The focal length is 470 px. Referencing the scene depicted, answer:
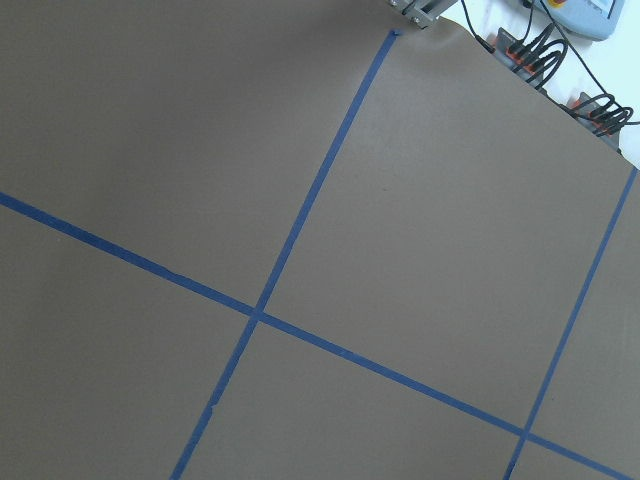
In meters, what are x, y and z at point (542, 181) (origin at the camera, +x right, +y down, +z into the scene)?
(0.286, -0.079, 0.599)

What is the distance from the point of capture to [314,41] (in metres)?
0.50

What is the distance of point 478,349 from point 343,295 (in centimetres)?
19.5

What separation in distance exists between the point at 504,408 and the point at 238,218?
41.3 cm

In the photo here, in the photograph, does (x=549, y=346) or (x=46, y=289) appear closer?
(x=46, y=289)

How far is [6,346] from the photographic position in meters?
0.41

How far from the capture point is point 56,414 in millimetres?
428

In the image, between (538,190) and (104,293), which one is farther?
(538,190)

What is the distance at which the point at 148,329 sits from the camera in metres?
0.45

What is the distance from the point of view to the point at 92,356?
1.434 feet

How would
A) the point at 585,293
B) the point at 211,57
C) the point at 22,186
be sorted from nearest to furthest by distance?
the point at 22,186
the point at 211,57
the point at 585,293

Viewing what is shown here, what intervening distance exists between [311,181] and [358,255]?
9.8 cm

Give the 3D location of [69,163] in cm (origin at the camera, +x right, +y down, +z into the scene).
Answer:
(-23.0, -7.3, 42.6)

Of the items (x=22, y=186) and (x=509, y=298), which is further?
(x=509, y=298)

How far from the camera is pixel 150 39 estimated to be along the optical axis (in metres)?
0.45

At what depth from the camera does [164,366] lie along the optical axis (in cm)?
45.8

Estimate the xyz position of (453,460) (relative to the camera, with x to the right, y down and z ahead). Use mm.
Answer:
(163, 267, 570)

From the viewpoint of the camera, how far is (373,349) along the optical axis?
531 millimetres

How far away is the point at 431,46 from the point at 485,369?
0.40m

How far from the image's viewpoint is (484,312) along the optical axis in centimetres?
57.7

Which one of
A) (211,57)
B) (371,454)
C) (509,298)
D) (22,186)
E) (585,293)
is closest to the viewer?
(22,186)

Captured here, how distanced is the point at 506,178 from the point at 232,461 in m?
0.46

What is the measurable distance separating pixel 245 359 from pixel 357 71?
13.12 inches
